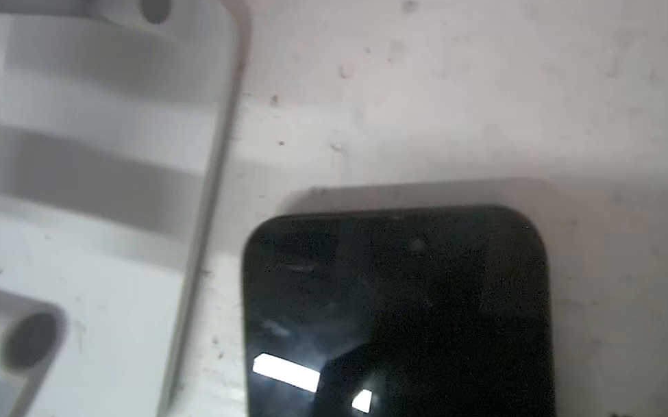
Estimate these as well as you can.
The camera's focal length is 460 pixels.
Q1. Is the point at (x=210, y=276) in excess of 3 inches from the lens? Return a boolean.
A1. True

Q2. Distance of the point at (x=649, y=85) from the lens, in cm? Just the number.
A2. 9

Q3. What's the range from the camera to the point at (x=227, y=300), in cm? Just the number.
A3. 13

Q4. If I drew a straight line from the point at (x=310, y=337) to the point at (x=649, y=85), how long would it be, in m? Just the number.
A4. 0.09

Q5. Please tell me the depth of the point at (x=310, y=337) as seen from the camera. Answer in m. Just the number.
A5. 0.11

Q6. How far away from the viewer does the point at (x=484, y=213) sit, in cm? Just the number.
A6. 10

